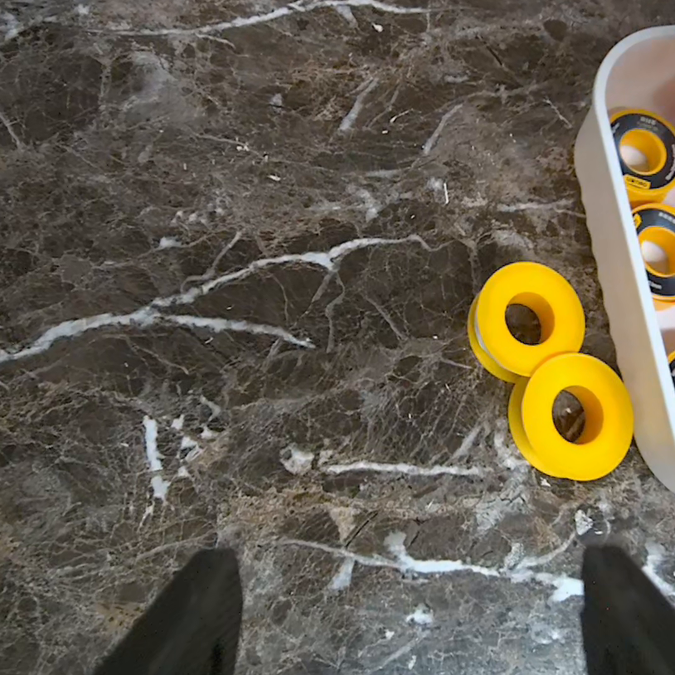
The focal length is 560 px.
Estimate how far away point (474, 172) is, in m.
0.35
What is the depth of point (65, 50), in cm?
34.8
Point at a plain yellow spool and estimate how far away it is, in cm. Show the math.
Pixel: (575, 460)
Endpoints: (517, 416), (633, 416)
Size in the image = 633 - 517 = 116 px
True size ≈ 6.0 cm
Depth = focal length * true size / size in the image = 560 * 6.0 / 116 = 29.0 cm
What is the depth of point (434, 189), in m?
0.34
